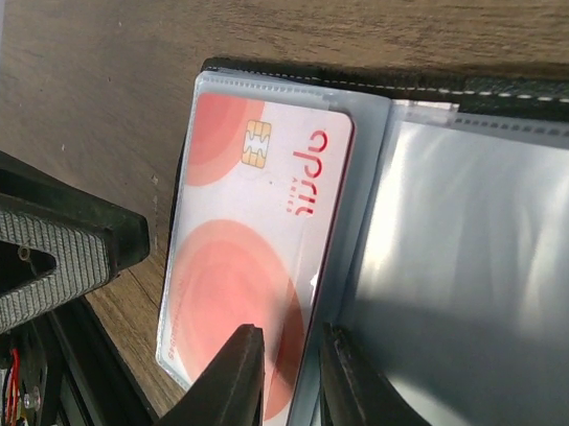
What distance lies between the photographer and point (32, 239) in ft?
0.363

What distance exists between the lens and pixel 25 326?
29.8 centimetres

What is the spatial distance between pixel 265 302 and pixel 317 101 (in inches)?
1.95

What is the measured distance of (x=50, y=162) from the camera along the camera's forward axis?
0.295m

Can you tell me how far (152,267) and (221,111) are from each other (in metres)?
0.093

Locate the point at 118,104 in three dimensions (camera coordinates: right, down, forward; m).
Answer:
(-0.084, -0.055, 0.206)

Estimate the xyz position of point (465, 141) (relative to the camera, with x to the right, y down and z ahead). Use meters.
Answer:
(0.034, -0.013, 0.075)

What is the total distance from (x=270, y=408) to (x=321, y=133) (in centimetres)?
6.8

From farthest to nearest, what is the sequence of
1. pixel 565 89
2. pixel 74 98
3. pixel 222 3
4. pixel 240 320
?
pixel 74 98 → pixel 222 3 → pixel 240 320 → pixel 565 89

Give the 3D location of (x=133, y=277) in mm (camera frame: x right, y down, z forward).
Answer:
(-70, 30, 191)

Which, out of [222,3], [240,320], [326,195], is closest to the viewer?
[326,195]

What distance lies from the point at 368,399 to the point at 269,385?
45mm

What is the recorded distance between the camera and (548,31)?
0.069 metres

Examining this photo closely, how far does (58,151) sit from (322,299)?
0.261 m

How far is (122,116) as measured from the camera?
201 millimetres

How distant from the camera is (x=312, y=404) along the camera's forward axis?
0.099m

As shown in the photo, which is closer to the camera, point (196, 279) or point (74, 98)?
point (196, 279)

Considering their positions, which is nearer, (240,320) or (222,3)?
(240,320)

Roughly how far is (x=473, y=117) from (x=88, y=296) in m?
0.227

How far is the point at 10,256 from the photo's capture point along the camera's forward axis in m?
0.149

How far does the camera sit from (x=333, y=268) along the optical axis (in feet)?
0.297

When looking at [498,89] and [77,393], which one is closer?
[498,89]

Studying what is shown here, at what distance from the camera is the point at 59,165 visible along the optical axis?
0.918ft
